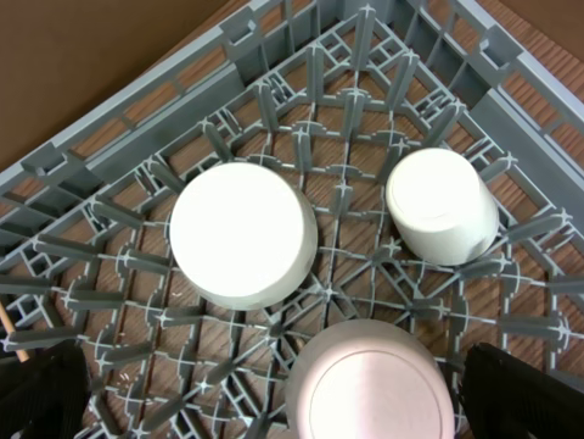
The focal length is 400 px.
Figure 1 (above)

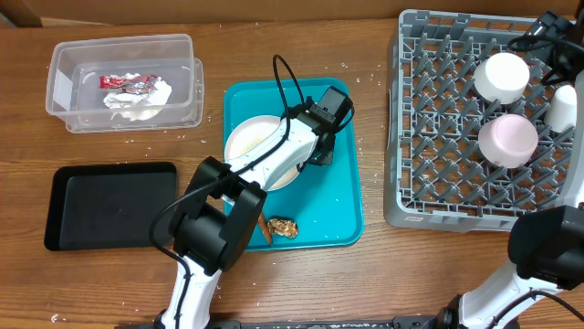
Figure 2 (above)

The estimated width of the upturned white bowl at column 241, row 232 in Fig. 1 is 11.2 cm.
